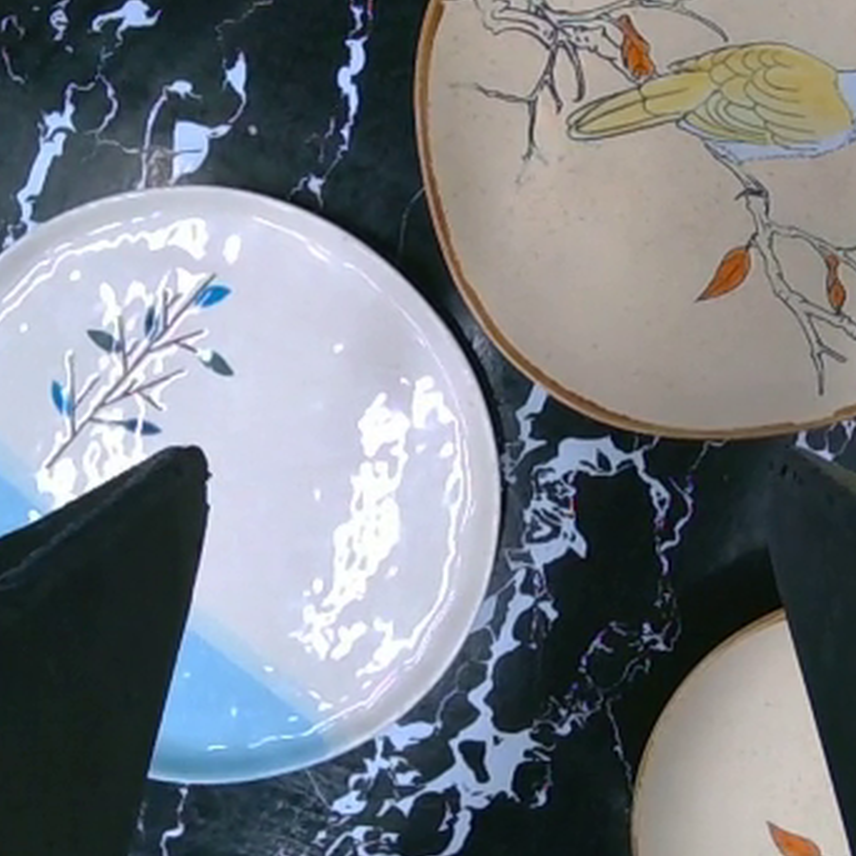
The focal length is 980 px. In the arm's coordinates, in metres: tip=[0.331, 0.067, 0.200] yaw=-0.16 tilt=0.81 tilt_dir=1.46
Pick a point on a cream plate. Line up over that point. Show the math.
Cream plate: at (742, 849)
Going straight down, the gripper lands at: (515, 370)
Error right in the image ≈ 0.078 m
Error up in the image ≈ -0.170 m
Image right, in the arm's axes = (cos(yaw), sin(yaw)) = (cos(-0.16), sin(-0.16)) = (0.987, -0.159)
Image up, in the arm's axes = (-sin(yaw), cos(yaw)) = (0.159, 0.987)
Move = error right * image right + error up * image up = 0.078 * (0.987, -0.159) + (-0.170) * (0.159, 0.987) = (0.050, -0.180) m
Target = tip + move = (0.331, 0.067) + (0.050, -0.180) = (0.381, -0.113) m
Length of the move = sqrt(0.050^2 + (-0.180)^2) = 0.187 m
Lined up before moving (within 0.02 m)? 0.187 >= 0.02, so no
